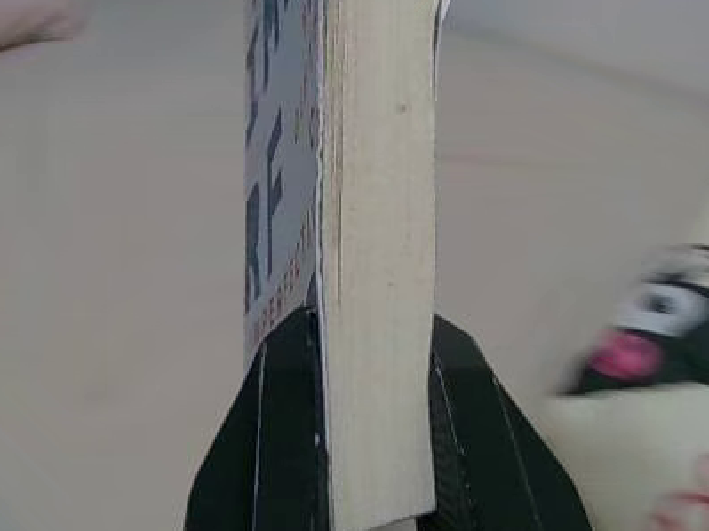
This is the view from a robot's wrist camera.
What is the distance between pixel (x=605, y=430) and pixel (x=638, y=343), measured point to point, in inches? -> 3.9in
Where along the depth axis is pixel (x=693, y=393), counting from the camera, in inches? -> 15.6in
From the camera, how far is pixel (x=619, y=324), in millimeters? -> 512mm
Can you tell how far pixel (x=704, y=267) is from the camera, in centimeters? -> 54.3cm
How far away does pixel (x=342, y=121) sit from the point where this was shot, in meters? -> 0.084m
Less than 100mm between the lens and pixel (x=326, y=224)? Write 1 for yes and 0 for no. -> 1
